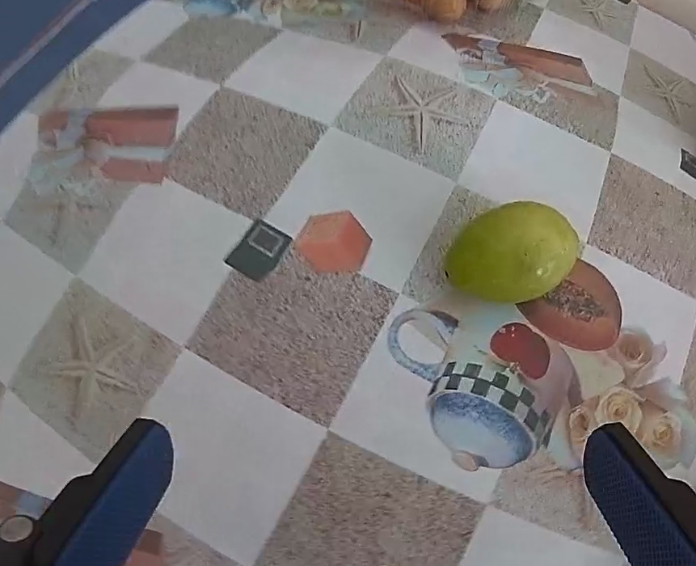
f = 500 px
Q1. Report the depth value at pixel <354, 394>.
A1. 7.5 inches

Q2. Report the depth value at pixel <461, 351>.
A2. 7.7 inches

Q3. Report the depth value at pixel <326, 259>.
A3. 8.3 inches

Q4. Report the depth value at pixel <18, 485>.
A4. 6.6 inches

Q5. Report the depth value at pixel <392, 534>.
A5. 6.6 inches

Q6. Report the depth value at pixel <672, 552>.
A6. 2.5 inches

